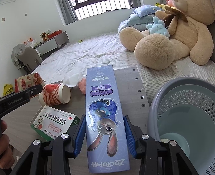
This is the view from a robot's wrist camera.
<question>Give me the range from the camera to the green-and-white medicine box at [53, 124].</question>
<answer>173 mm.</answer>
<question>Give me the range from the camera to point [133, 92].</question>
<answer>234 mm.</answer>
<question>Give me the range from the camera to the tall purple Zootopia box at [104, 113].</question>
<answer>109 mm.</answer>
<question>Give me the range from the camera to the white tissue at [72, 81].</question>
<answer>247 mm.</answer>
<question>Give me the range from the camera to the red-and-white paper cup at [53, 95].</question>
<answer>223 mm.</answer>
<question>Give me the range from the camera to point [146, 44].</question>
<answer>354 mm.</answer>
